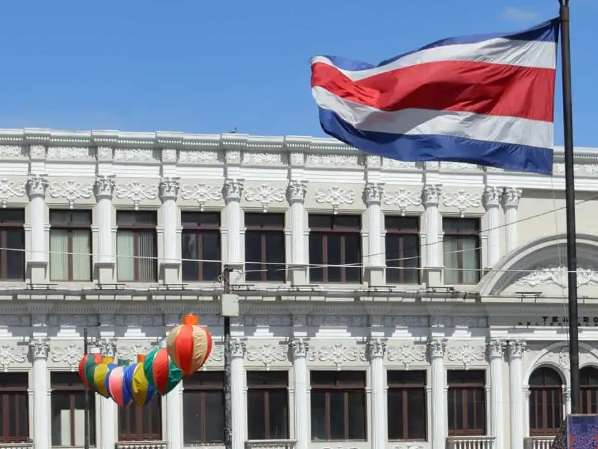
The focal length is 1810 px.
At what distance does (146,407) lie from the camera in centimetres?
5199

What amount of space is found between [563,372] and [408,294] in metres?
5.85

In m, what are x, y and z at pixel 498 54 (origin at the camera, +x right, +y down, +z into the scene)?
(3.12, -2.66, 28.63)

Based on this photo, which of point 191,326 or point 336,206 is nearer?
point 191,326

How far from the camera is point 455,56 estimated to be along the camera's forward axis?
28537 mm

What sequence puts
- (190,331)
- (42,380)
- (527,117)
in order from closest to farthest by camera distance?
(527,117)
(190,331)
(42,380)

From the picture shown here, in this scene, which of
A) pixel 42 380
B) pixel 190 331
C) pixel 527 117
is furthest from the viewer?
pixel 42 380

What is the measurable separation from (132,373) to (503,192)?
667 inches

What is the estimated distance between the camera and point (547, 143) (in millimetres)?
28804

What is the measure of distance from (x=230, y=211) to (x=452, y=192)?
7.05 m

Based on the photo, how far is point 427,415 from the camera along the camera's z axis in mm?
54678

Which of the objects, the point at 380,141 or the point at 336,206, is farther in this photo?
the point at 336,206

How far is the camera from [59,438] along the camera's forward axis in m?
51.5

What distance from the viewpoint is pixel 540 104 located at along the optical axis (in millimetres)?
28844

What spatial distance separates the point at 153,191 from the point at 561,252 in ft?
42.0

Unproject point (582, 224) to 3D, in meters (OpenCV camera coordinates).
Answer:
(8.78, 0.01, 56.89)

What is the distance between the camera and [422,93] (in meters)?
28.5

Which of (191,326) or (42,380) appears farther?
(42,380)

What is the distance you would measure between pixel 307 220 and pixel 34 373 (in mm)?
9392

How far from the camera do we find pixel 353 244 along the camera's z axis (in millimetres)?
54872

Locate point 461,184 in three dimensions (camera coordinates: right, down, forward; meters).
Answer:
(4.94, -1.21, 55.58)

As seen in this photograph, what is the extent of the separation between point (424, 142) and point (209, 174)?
25118 millimetres

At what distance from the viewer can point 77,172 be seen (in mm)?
52010
